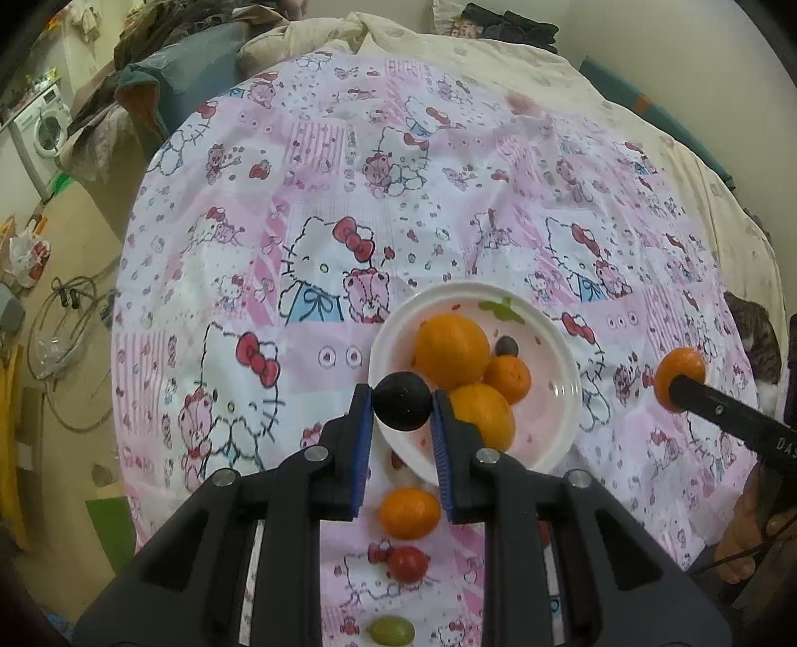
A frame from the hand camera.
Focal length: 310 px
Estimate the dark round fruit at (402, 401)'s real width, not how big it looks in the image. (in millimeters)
Approximately 24 millimeters.
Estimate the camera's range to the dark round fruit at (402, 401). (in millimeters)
Approximately 109 millimeters.
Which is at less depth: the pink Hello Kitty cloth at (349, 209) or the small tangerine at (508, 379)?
The small tangerine.
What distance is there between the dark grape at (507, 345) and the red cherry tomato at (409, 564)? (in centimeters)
Approximately 20.8 centimeters.
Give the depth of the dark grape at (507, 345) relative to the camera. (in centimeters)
Approximately 27.6 centimeters.
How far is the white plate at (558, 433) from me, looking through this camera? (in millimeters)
Approximately 234 millimeters.
